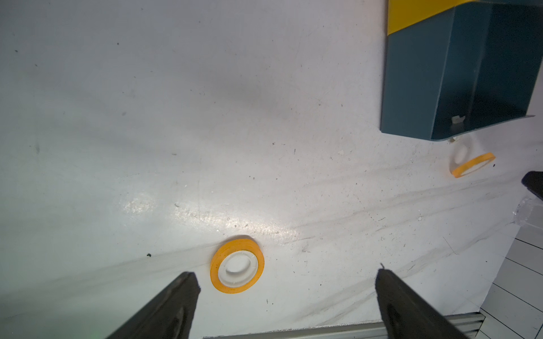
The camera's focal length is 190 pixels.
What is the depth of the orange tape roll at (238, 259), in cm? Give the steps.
Actual span ≈ 5.4 cm
Edge pixels: (211, 279), (261, 253)
Span in pixels = √((261 − 211)² + (279 − 253)²) = 56 px
Distance = focal length × actual span ÷ span in pixels = 190 × 5.4 ÷ 56 = 18.3 cm
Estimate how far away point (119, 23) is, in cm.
12.2
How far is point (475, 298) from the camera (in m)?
0.54
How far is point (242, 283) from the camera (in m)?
0.21
